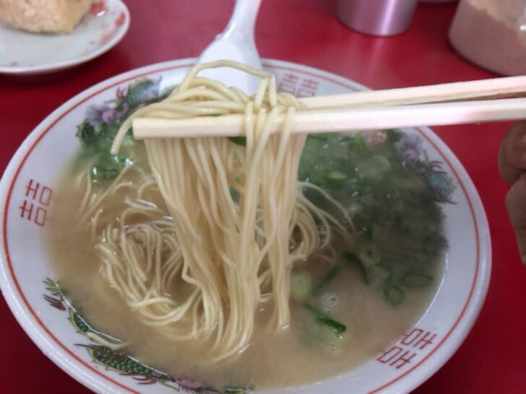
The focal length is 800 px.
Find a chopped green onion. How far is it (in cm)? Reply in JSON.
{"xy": [326, 320], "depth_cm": 33.5}
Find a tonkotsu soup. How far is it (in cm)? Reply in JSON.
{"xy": [317, 282], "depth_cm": 35.4}
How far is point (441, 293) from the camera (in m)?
0.33
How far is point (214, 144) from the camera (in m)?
0.29
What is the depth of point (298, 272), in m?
0.36
